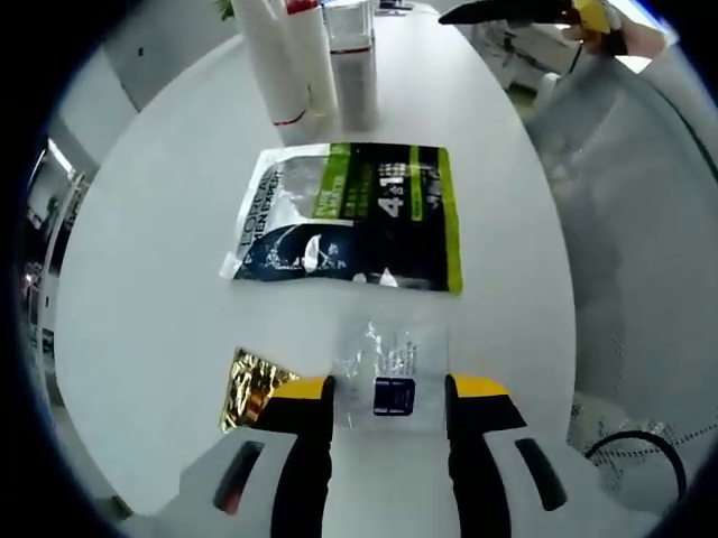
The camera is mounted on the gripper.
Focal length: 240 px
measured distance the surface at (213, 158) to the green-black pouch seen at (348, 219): 18.1 cm
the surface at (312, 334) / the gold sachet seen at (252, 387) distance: 5.4 cm
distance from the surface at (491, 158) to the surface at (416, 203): 9.3 cm
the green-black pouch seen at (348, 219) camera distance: 14.8 cm
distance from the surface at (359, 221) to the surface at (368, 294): 4.7 cm
